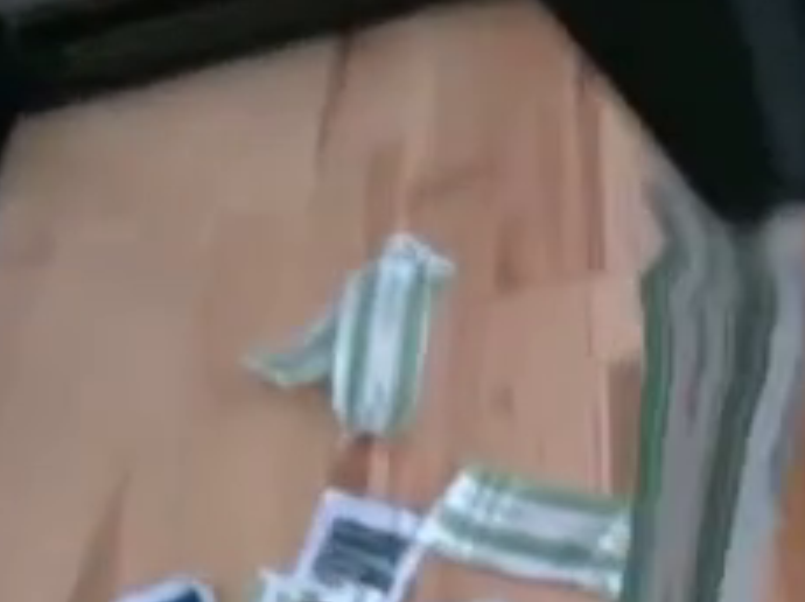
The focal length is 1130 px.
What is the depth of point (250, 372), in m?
0.453
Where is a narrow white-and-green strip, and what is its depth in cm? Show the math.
Location: (523, 526)
Opposite edges: (517, 576), (539, 484)
Span in pixels = sqrt((539 - 517)**2 + (576 - 484)**2) = 95 px
True span ~ 3.3 cm
Distance = focal length * true span / span in pixels = 1130 * 3.3 / 95 = 39.3 cm
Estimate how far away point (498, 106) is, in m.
0.490
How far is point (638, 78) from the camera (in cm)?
12.9
